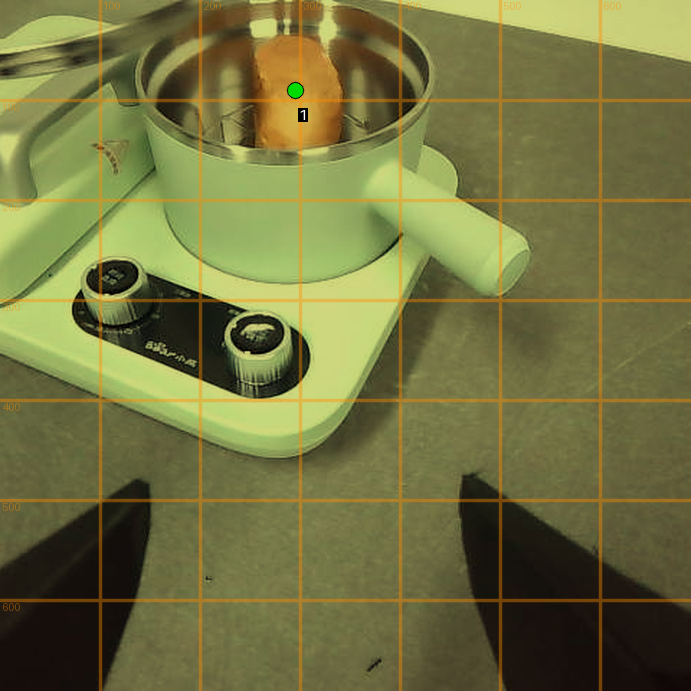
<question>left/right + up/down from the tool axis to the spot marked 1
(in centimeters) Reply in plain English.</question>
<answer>0.5 cm left and 7.3 cm up should do it.</answer>
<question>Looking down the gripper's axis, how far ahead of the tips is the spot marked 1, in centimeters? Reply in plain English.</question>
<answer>26.4 cm in the pointing direction.</answer>
